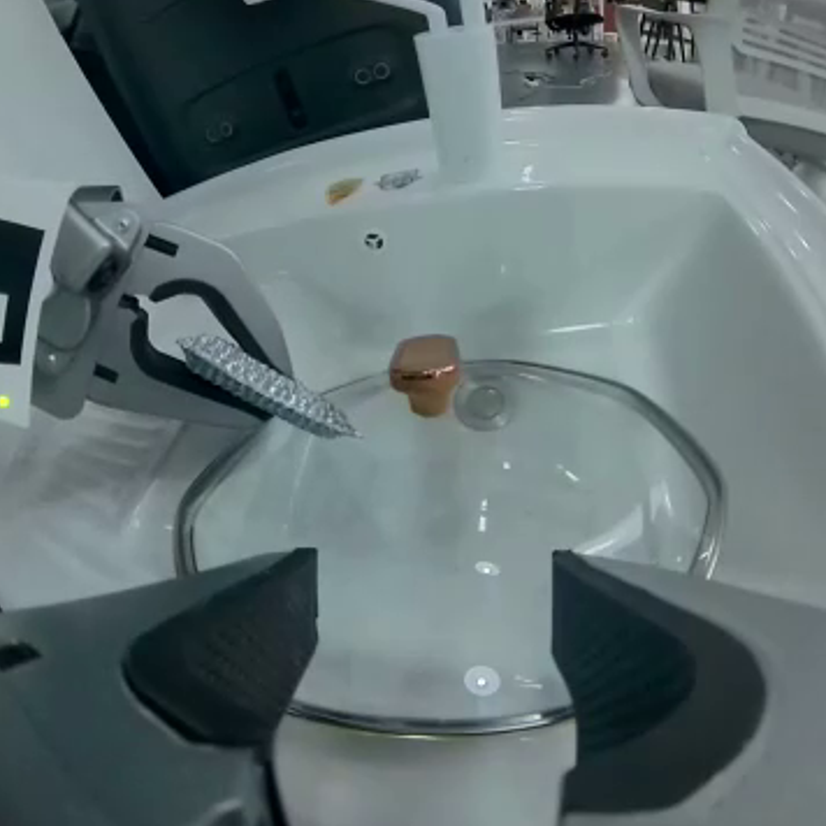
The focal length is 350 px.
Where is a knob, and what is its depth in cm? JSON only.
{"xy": [428, 370], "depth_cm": 16.3}
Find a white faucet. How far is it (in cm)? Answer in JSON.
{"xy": [462, 98], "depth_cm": 20.7}
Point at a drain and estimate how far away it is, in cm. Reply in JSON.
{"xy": [483, 407], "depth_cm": 33.1}
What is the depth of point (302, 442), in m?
0.309
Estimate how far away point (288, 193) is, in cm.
31.2
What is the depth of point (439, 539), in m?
0.266
